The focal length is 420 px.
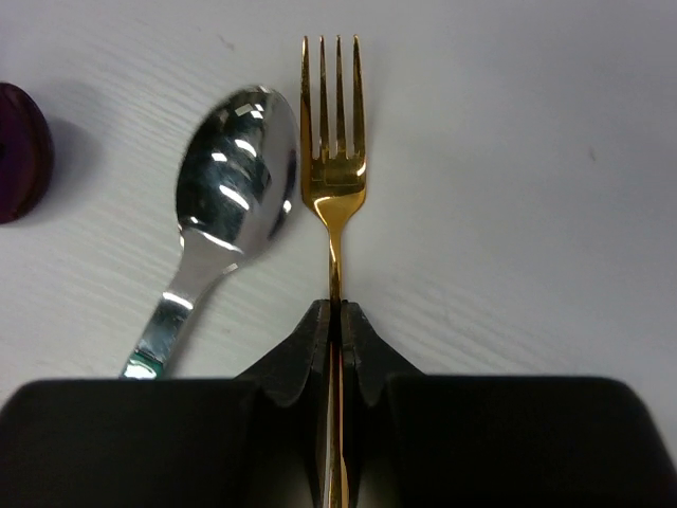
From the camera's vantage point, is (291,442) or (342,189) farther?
(342,189)

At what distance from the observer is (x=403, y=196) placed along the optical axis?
149 mm

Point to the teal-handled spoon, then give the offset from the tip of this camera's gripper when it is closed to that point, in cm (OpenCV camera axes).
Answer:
(234, 180), offset (-3.1, -4.3, -2.3)

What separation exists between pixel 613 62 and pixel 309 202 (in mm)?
121

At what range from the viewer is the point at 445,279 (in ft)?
0.490

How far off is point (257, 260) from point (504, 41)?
0.119 m

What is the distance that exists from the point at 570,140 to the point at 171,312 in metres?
0.155

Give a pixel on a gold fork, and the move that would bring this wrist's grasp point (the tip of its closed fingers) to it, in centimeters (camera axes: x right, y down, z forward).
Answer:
(333, 180), offset (0.0, -4.6, -0.2)

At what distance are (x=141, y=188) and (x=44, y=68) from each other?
5.6 cm

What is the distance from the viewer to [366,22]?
14.9 centimetres

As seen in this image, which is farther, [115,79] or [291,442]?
[115,79]

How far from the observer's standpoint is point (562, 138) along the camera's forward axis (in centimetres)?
15.0

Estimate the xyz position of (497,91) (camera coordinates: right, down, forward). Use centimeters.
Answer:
(5.9, -5.8, 15.0)

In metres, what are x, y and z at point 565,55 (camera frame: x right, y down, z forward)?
(0.084, -0.071, 0.150)

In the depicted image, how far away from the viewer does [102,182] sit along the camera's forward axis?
5.85 inches

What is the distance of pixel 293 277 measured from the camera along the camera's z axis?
0.489ft

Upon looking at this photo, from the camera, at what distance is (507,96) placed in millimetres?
150

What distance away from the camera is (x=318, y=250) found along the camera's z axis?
149 millimetres
